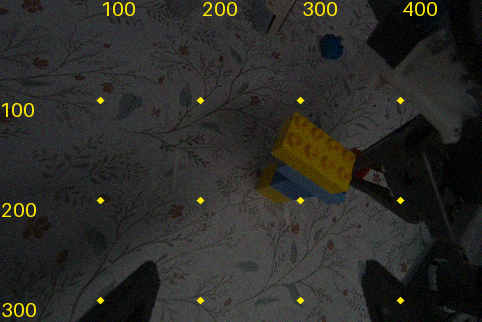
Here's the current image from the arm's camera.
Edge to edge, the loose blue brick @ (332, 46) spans 41 millimeters.
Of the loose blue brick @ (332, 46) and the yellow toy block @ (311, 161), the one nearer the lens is the yellow toy block.
